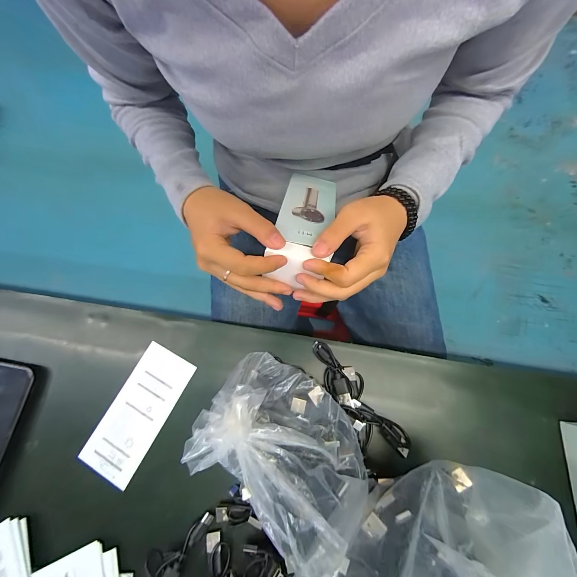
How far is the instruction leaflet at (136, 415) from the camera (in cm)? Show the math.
Edge pixels: (174, 353), (99, 475)
Physical size ≈ 13.7 cm
Size in the image = √((174 - 99)² + (475 - 353)²) = 143 px
Focal length ≈ 270 px
Distance = focal length × physical size / size in the image = 270 × 13.7 / 143 = 25.9 cm
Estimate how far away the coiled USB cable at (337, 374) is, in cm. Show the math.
Edge pixels: (312, 347), (362, 393)
Physical size ≈ 6.3 cm
Size in the image = √((362 - 312)² + (393 - 347)²) = 68 px
Distance = focal length × physical size / size in the image = 270 × 6.3 / 68 = 25.0 cm
